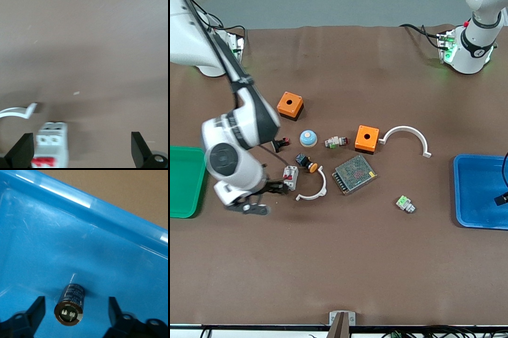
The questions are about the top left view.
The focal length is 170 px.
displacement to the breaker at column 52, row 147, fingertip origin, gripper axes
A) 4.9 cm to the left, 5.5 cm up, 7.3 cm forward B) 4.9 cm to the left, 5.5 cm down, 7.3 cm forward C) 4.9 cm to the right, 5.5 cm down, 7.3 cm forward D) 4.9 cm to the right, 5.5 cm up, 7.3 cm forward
B)
